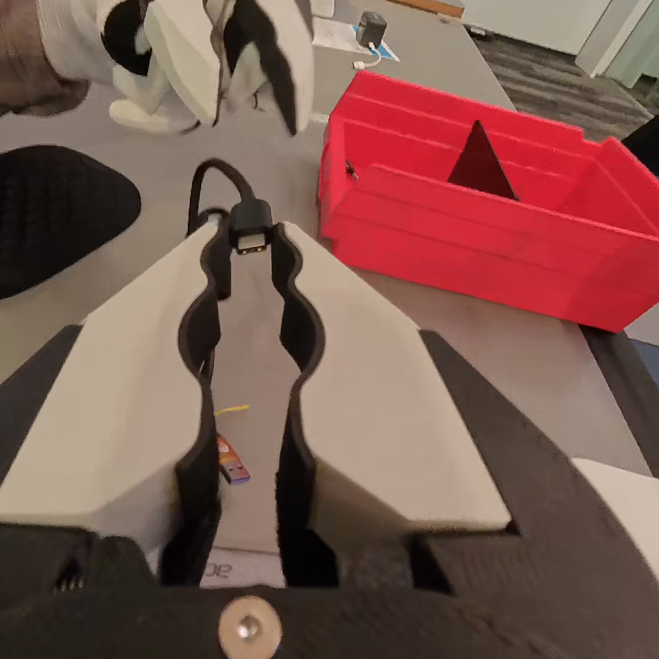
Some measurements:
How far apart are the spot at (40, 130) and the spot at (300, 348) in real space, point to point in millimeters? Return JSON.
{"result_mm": 473}
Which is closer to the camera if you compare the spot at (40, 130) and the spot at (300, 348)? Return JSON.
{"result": "spot at (300, 348)"}
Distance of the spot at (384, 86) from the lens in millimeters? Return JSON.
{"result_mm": 524}
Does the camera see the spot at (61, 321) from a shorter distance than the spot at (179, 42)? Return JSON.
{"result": false}
